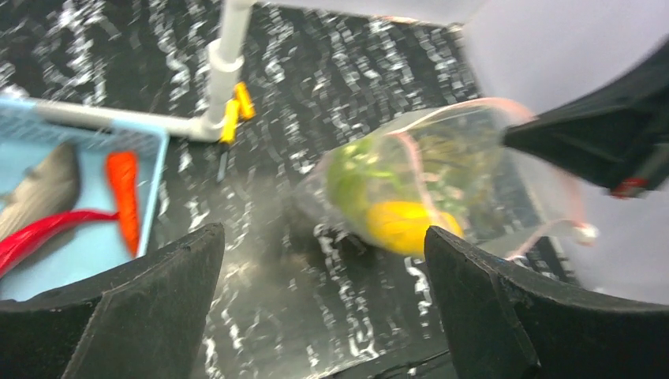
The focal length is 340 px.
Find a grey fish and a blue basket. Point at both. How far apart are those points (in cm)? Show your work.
Grey fish: at (45, 195), depth ≈ 39.5 cm
Blue basket: at (94, 253), depth ≈ 41.9 cm
Offset across the image ≈ 8.3 cm
Depth offset = 41.9 - 39.5 = 2.4 cm
Straight-line distance = √(offset across the image² + depth offset²) = √(8.3² + 2.4²) = 8.6 cm
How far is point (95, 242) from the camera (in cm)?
42.4
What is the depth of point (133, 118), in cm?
48.0
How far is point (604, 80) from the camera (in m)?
0.662
